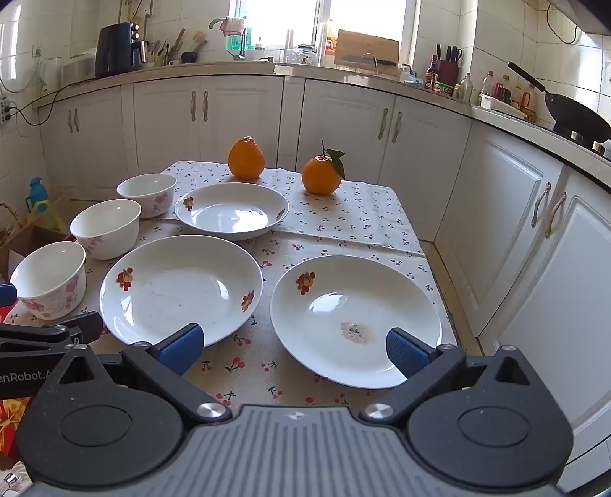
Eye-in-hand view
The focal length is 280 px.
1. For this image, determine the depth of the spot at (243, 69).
943mm
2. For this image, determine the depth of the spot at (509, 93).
948mm
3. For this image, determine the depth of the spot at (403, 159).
1143mm
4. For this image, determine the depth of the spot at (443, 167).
1126mm
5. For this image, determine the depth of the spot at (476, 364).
75mm
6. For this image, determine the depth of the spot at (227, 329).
254mm
